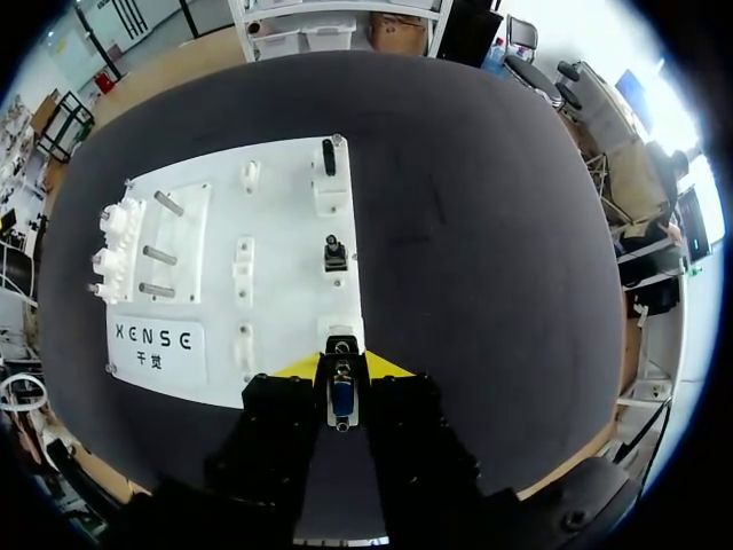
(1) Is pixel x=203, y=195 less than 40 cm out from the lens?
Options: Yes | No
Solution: Yes
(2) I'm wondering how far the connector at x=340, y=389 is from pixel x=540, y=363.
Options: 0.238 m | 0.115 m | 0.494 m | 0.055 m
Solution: 0.238 m
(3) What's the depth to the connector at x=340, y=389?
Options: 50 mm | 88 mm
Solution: 88 mm
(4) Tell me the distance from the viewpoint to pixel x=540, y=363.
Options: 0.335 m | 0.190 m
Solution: 0.190 m
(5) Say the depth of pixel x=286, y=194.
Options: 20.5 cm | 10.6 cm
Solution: 20.5 cm
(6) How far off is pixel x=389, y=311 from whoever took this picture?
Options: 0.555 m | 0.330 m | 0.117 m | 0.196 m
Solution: 0.196 m
